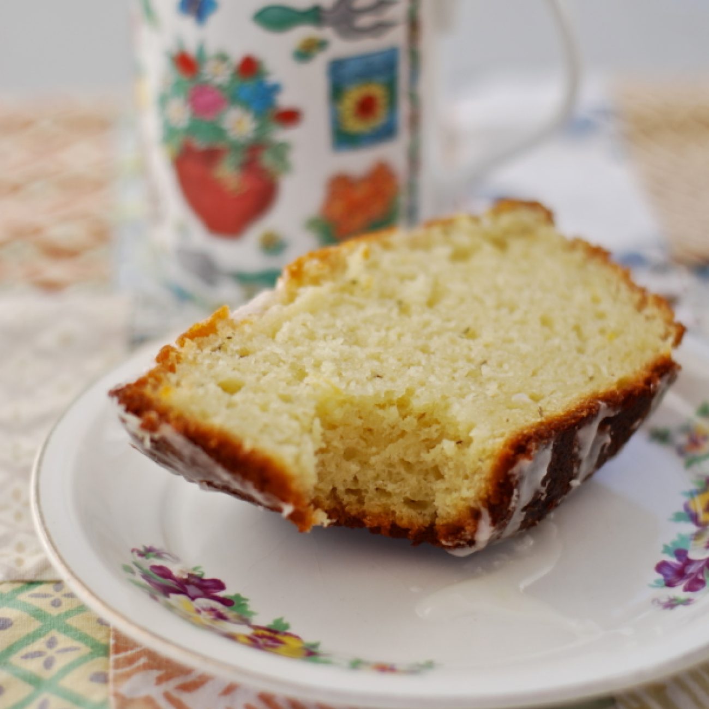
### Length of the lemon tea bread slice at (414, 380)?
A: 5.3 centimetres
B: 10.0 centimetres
B

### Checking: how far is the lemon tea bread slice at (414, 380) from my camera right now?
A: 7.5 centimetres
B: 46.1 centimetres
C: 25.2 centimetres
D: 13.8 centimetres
C

